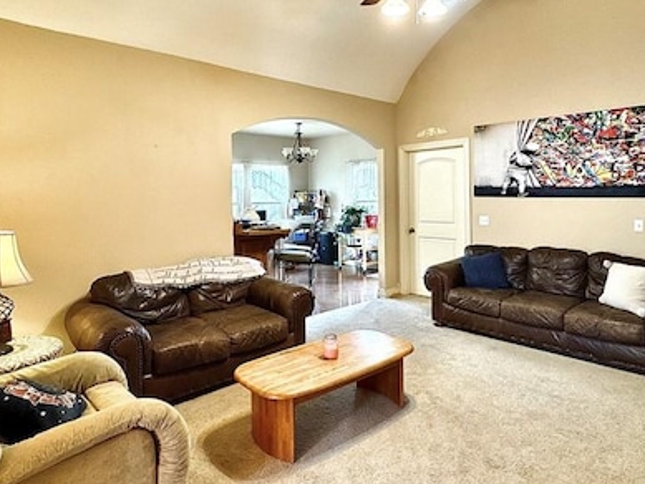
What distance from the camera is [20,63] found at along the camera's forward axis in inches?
121

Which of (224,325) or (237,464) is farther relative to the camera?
(224,325)

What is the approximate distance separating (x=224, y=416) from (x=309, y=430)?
23.4 inches

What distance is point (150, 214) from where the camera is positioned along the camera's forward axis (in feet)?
12.7

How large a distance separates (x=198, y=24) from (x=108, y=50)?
805mm

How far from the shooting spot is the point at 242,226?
20.5 ft

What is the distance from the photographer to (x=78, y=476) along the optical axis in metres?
1.73

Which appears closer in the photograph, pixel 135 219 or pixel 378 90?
pixel 135 219

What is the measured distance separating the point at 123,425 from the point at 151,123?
282 cm

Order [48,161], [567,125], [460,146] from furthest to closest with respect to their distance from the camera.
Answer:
1. [460,146]
2. [567,125]
3. [48,161]

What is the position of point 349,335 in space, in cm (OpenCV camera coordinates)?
(20, 68, 329)

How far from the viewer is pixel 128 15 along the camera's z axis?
335 cm

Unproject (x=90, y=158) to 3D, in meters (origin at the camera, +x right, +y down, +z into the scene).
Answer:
(-1.93, -0.71, 3.46)

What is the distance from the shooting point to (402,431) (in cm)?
274

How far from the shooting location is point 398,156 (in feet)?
19.9

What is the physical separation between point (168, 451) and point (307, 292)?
2.04 metres

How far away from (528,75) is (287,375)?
422 cm

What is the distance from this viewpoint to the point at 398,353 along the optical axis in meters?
2.89

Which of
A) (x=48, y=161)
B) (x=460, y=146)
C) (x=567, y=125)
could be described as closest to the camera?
(x=48, y=161)

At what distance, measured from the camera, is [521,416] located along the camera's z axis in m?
2.91

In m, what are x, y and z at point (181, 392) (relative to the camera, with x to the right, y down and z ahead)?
(-1.00, 1.04, 3.15)

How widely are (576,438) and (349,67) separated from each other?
4249 mm

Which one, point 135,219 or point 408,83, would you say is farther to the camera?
point 408,83
